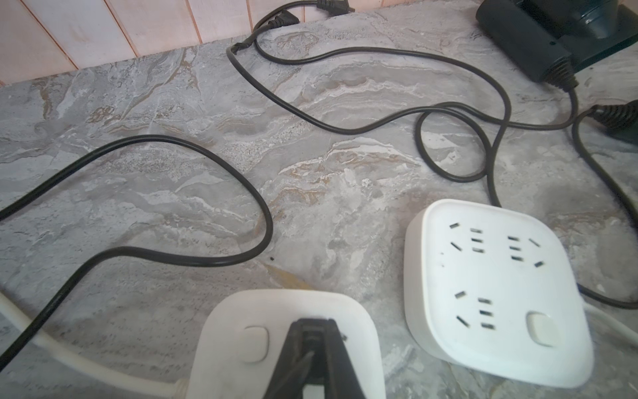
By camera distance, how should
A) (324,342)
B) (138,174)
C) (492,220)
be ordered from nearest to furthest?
1. (324,342)
2. (492,220)
3. (138,174)

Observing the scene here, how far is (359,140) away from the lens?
212mm

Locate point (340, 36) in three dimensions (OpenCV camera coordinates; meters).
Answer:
(0.034, -0.197, 0.279)

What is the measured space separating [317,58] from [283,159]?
133 mm

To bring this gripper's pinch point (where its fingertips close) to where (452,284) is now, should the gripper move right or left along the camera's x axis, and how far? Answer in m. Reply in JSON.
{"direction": "right", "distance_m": 0.083}

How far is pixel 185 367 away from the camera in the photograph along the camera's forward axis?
13.4cm

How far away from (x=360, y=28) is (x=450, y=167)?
0.688ft

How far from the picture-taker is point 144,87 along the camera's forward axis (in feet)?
0.741

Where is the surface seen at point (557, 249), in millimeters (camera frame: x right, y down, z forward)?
(161, 28, 146)

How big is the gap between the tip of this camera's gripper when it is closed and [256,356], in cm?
3.4

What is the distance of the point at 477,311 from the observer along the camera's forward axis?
0.418 ft

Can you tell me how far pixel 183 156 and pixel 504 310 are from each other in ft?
0.825

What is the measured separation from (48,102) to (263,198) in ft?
0.757

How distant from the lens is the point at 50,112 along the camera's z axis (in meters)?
0.207

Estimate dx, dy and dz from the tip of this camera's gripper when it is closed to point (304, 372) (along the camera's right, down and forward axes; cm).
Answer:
(-0.3, -0.2, -2.6)

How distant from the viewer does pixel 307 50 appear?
26.4cm

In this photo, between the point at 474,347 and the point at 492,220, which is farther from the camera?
the point at 492,220

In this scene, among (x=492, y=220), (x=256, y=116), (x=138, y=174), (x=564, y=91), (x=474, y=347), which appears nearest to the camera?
(x=474, y=347)

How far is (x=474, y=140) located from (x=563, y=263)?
0.403ft

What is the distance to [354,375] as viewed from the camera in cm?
6.5

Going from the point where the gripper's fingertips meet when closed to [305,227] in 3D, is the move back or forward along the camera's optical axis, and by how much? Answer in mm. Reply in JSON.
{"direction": "forward", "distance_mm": 79}

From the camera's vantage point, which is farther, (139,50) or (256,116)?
(139,50)

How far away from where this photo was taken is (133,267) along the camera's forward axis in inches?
6.11

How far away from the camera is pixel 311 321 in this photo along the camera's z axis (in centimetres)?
9.1

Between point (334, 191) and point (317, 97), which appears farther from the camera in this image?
point (317, 97)

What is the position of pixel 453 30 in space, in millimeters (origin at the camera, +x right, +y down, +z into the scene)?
(186, -216, 297)

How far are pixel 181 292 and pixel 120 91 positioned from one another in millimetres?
205
